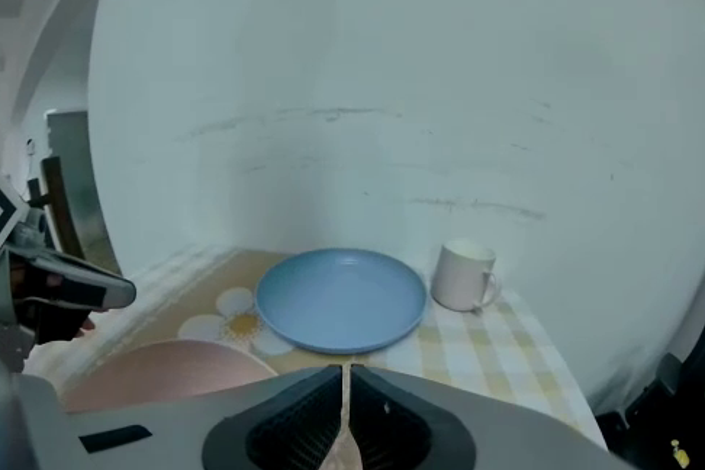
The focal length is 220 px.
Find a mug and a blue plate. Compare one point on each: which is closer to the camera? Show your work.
Mug: pixel (466, 285), depth ≈ 28.2 cm
Blue plate: pixel (324, 299), depth ≈ 33.0 cm
Depths: 28.2 < 33.0
Answer: mug
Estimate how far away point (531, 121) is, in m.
0.276
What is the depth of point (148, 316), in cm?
26.9
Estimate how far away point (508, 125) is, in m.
0.292
